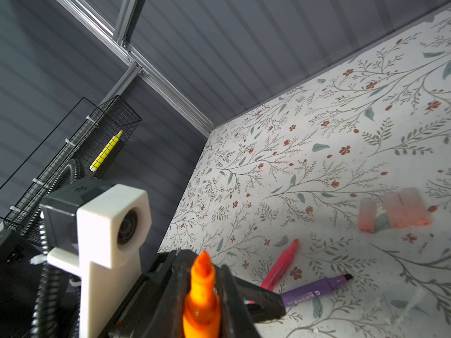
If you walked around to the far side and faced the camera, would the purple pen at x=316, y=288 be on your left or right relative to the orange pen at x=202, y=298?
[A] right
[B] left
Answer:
[B] left
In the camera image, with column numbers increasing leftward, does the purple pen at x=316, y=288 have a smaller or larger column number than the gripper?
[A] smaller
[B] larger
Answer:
[A] smaller
